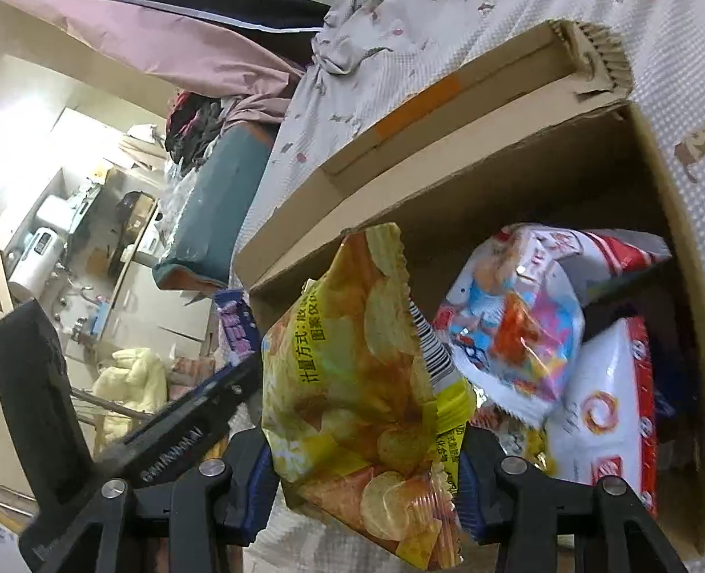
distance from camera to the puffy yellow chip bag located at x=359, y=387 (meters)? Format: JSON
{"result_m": 0.083}

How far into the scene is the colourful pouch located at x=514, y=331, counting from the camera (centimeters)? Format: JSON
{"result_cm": 11.4}

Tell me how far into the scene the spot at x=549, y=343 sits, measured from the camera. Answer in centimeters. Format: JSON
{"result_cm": 10.2}

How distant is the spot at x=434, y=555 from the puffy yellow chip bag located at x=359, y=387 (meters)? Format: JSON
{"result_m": 0.050}

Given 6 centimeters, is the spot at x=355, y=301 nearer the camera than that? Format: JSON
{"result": false}

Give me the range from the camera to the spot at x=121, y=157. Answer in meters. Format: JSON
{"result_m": 2.437}

